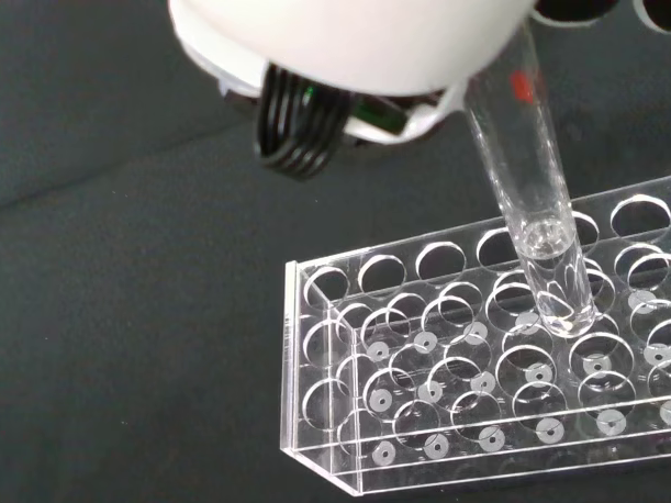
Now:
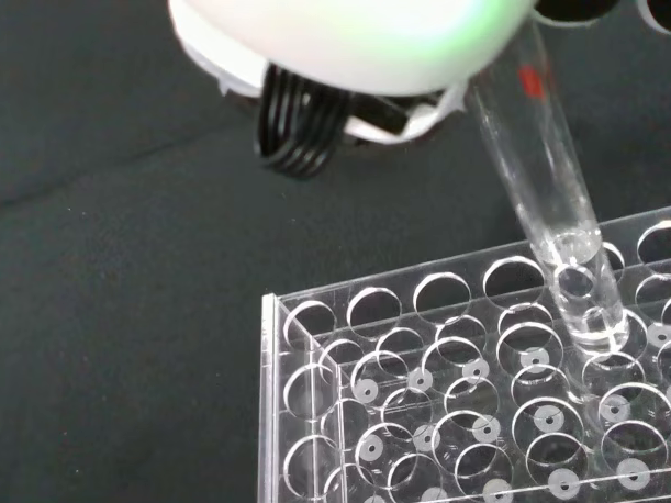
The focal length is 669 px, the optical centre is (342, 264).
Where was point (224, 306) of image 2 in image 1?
[253, 279]
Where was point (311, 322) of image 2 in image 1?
[328, 287]
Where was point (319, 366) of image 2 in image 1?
[334, 322]
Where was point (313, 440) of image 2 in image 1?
[329, 383]
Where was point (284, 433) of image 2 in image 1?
[304, 377]
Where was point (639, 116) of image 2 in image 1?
[632, 105]
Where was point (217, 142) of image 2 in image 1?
[247, 131]
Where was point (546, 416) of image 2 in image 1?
[536, 372]
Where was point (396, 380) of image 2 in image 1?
[404, 340]
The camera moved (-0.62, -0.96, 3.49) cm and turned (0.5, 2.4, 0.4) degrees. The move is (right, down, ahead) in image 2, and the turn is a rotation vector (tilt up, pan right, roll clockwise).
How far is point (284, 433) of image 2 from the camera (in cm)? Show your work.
Same point in image 1: (304, 377)
Lens distortion: small
Corrected for the turn = (304, 377) rotated by (-0.5, -2.4, -0.4) degrees = (277, 384)
Disparity in y = 384 − 433 = -49 px
Pixels from centre = 384 − 264 = 120 px
Depth = (focal length × move down − pixels from centre × move ahead) ÷ disparity = (669 × (-0.96) − 120 × 3.49) ÷ (-49) = (-642.24 − 418.8) ÷ (-49) = -1061.04 ÷ (-49) = 21.7 cm
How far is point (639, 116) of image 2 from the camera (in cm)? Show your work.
Same point in image 1: (632, 105)
Lens distortion: small
Corrected for the turn = (632, 105) rotated by (-0.5, -2.4, -0.4) degrees = (598, 112)
Disparity in x = 598 − 639 = -41 px
Pixels from centre = 598 − 342 = 256 px
Depth = (focal length × move right − pixels from centre × move ahead) ÷ disparity = (669 × (-0.62) − 256 × 3.49) ÷ (-41) = (-414.78 − 893.44) ÷ (-41) = -1308.22 ÷ (-41) = 31.9 cm
